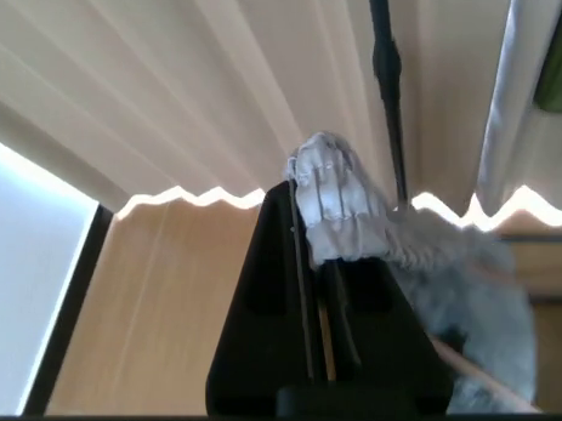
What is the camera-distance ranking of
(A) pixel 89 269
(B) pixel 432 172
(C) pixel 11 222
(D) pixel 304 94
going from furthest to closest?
(A) pixel 89 269
(C) pixel 11 222
(B) pixel 432 172
(D) pixel 304 94

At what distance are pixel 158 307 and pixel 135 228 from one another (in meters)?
0.383

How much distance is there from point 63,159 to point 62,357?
0.834 m

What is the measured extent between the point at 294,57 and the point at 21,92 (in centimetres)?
80.7

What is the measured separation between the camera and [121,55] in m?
0.845

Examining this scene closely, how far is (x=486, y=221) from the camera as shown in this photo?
1.204 metres

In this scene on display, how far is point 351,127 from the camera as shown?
0.997m

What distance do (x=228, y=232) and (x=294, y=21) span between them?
3.185 ft

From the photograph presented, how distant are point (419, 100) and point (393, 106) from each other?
357mm

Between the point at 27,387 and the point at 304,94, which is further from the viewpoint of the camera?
the point at 27,387

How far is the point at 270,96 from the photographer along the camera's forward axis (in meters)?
0.902

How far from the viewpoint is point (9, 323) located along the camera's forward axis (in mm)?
1478

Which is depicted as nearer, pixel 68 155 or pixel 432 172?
pixel 432 172

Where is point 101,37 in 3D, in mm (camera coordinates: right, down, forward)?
(-369, -356, 805)

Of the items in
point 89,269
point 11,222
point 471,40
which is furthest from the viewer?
point 89,269

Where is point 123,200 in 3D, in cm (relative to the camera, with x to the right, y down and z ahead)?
(-70.4, -4.3, 175.7)

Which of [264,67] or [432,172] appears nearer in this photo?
[264,67]

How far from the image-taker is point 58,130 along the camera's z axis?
1.278 meters

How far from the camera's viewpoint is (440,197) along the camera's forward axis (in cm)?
123.6

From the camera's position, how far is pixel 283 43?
741mm

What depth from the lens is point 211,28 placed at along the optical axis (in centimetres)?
78.6

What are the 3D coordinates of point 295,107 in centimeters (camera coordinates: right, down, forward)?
(3.1, -23.0, 89.1)

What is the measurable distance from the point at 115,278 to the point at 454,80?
151.0cm
